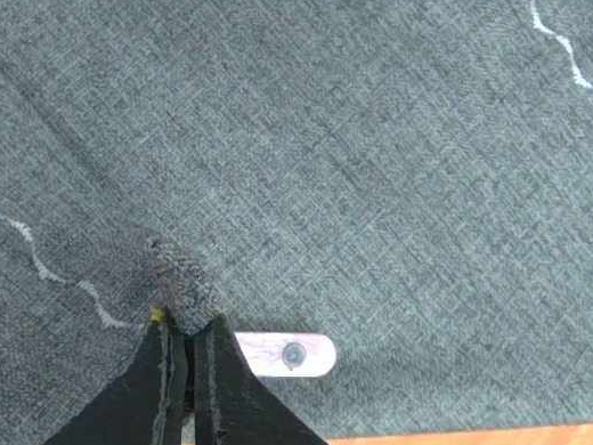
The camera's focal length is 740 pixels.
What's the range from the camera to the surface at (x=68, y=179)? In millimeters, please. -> 181 millimeters
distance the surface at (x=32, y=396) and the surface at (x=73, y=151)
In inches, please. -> 2.5 inches
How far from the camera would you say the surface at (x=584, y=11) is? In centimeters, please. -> 23.8 centimeters
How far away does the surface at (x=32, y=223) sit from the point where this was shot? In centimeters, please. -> 17.5 centimeters
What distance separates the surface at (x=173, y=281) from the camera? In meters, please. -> 0.187 meters
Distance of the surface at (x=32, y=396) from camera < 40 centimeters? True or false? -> True
